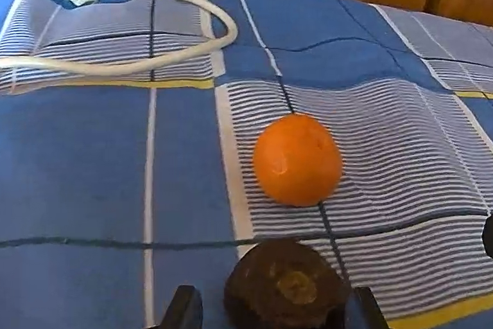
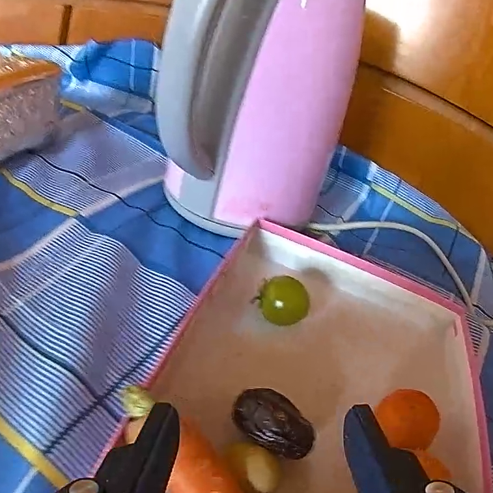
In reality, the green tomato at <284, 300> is 3.2 cm wide.
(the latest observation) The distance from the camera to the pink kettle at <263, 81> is 23.7 cm.
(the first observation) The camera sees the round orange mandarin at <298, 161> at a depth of 15.7 cm.
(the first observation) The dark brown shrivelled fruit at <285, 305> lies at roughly 11.9 cm from the camera.
